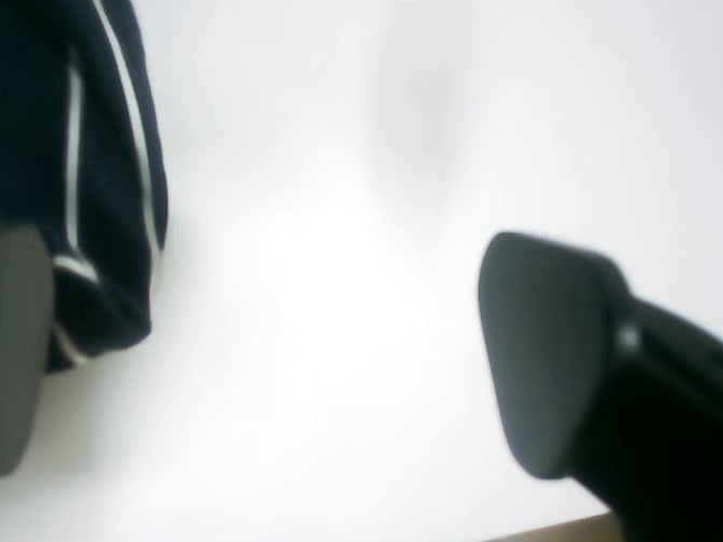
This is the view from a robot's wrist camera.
Of the point at 418,508 and the point at 238,64, is the latter farther from the camera? True or false?
false
For this image, determine the depth of the point at 521,526.
approximately 11.4in
What's the depth of the point at 709,260 in this frame?
approximately 13.1in
From the camera, how far is the point at 242,381?
approximately 8.4in
Taking 5in as the threshold, is the point at 129,355 beyond it from the camera? True or false?
true
Could you work out the distance between the point at 129,355 and the point at 418,508?
approximately 5.7in
